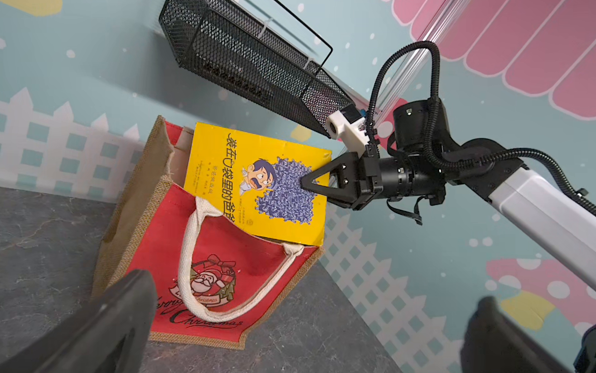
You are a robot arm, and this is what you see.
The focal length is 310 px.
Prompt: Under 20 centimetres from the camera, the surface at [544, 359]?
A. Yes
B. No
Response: A

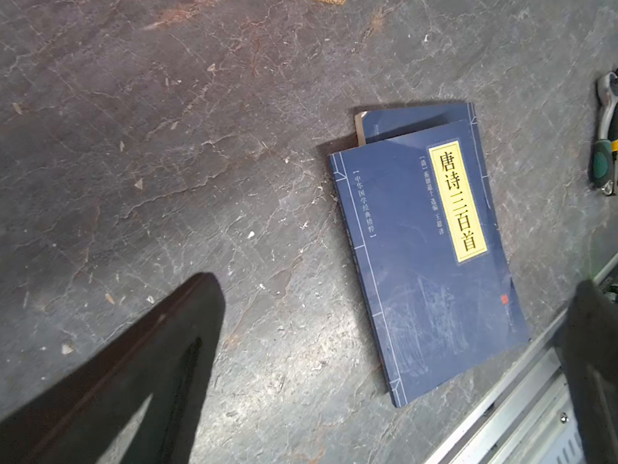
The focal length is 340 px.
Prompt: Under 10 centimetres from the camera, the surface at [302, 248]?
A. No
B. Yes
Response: A

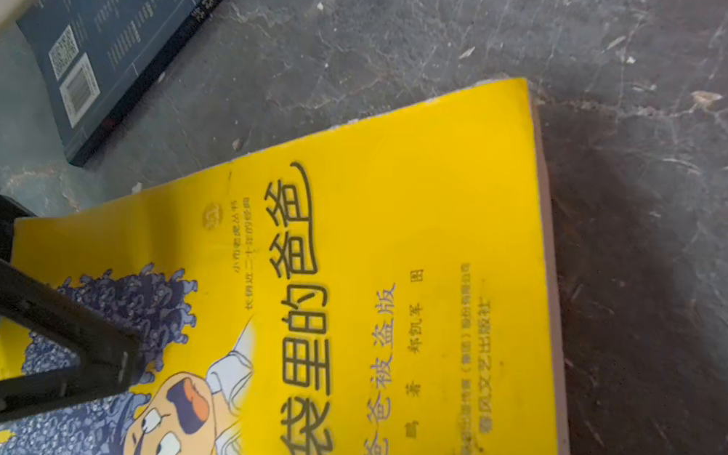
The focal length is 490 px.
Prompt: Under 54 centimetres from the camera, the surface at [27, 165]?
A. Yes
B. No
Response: A

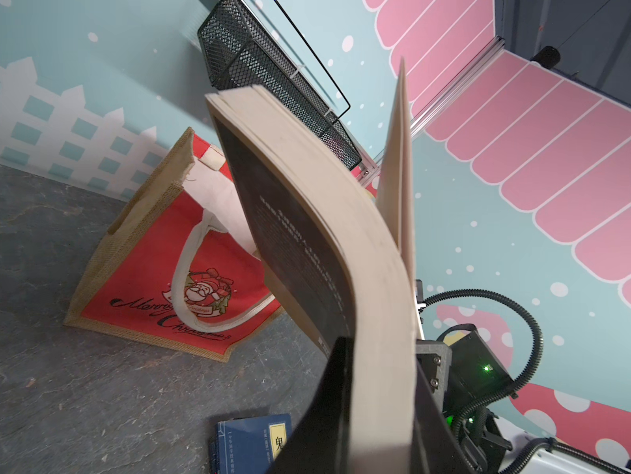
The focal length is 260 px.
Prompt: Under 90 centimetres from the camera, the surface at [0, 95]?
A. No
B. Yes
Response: B

